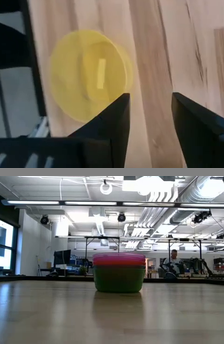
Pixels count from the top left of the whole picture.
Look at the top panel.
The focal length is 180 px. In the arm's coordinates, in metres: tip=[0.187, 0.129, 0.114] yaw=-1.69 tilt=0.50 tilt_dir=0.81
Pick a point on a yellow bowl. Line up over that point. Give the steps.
Yellow bowl: pixel (89, 75)
Going straight down, the gripper lands at: (184, 78)
Offset right in the picture ~ -0.143 m
Offset up in the picture ~ -0.002 m
Picture right, in the arm's axes = (cos(yaw), sin(yaw)) = (cos(-1.69), sin(-1.69)) = (-0.119, -0.993)
Picture up, in the arm's axes = (-sin(yaw), cos(yaw)) = (0.993, -0.119)
Move = offset right * picture right + offset up * picture up = -0.143 * (-0.119, -0.993) + (-0.002) * (0.993, -0.119) = (0.015, 0.142) m
Goal = tip + move = (0.187, 0.129) + (0.015, 0.142) = (0.202, 0.271) m
Distance to move = sqrt(0.015**2 + 0.142**2) = 0.143 m
Lined up already (within 0.02 m)? 0.143 >= 0.02, so no
